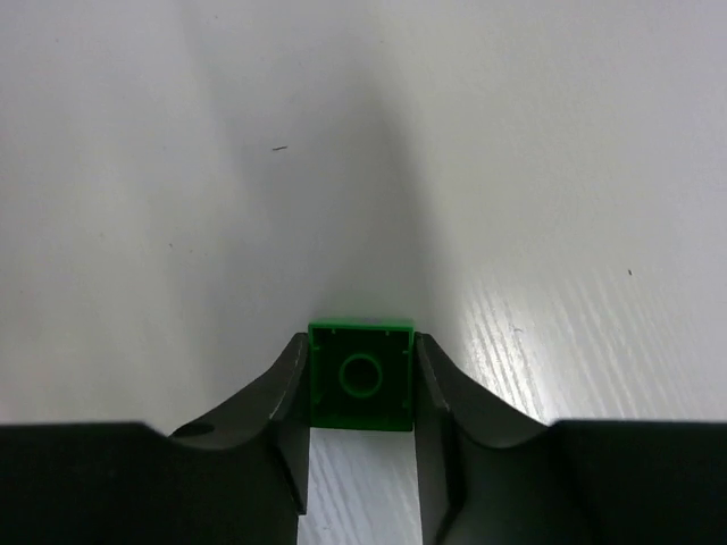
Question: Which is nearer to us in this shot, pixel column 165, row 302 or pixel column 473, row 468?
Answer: The nearer one is pixel column 473, row 468.

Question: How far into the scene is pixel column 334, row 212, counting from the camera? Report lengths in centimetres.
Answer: I'd estimate 15.1 centimetres.

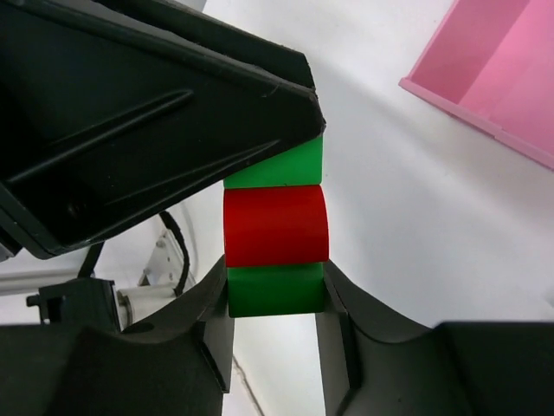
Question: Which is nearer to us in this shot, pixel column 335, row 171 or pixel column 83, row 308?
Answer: The nearer one is pixel column 335, row 171.

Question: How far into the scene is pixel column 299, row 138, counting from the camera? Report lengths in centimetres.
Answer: I'd estimate 9.6 centimetres.

